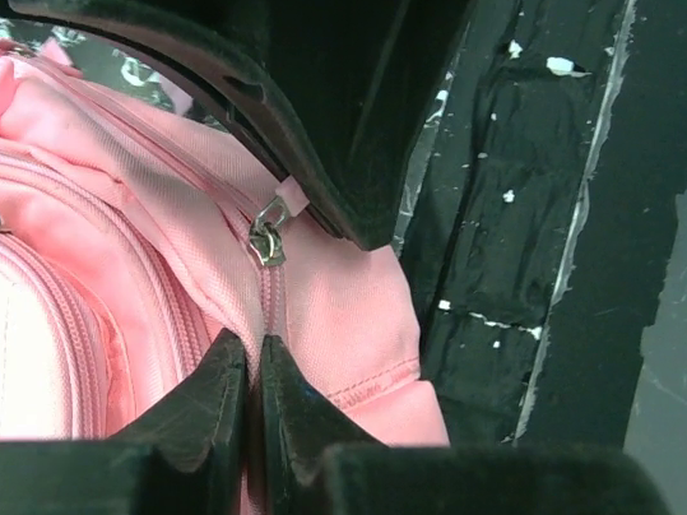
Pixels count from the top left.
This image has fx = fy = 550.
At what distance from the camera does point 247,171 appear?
about 0.167 meters

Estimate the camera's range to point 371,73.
about 0.133 meters

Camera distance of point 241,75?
about 0.103 meters

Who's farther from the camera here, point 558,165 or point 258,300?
point 558,165

